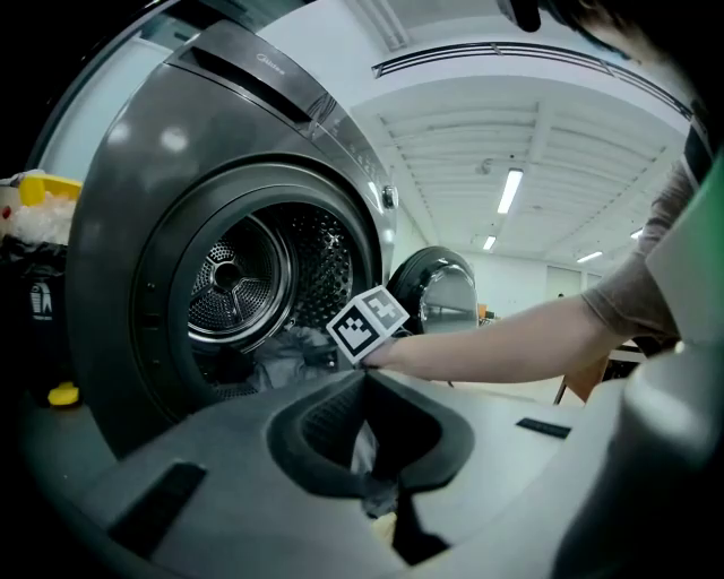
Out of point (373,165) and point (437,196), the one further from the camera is point (437,196).
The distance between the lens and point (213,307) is 479 mm.
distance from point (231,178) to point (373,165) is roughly 298 mm
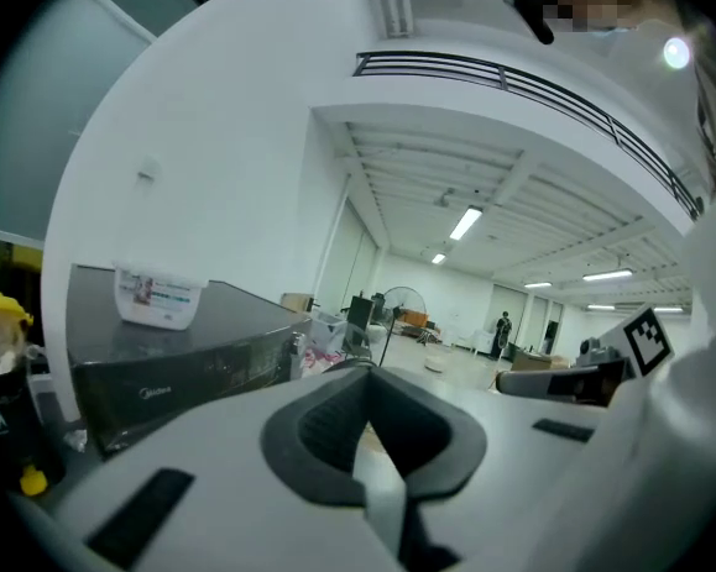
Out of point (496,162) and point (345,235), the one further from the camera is point (345,235).
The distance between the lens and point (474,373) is 3300 mm.
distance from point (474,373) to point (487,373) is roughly 429 mm
